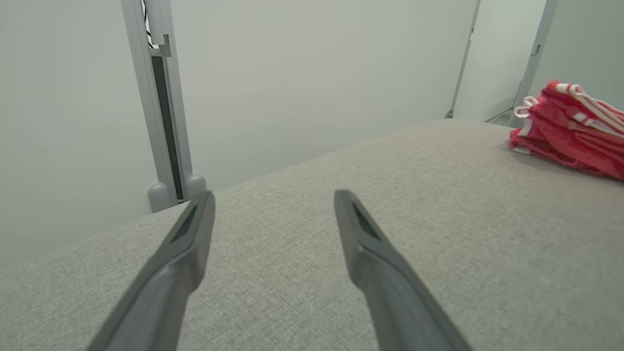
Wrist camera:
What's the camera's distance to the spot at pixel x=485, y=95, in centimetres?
143 cm
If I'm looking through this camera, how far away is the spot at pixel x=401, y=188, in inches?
12 in
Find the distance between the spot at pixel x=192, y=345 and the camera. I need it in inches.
6 in
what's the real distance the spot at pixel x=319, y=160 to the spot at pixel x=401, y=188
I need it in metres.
0.13 m
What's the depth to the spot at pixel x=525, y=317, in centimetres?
18 cm
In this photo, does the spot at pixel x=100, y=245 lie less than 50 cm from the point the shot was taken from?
yes
